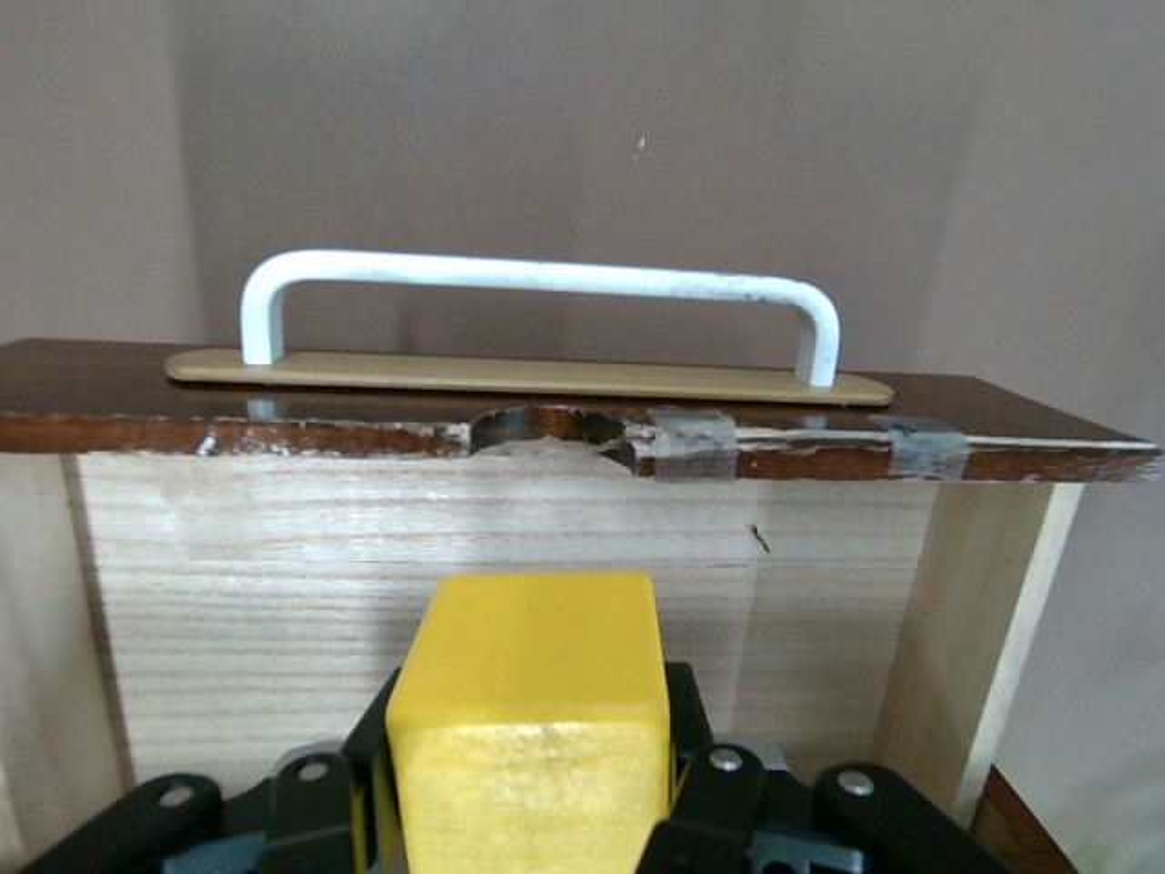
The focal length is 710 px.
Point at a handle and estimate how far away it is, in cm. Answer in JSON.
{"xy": [314, 264], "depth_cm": 18.0}
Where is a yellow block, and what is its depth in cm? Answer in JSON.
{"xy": [532, 732], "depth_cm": 11.9}
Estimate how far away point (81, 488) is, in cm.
22.1
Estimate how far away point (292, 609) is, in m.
0.246
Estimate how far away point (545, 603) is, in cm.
15.1
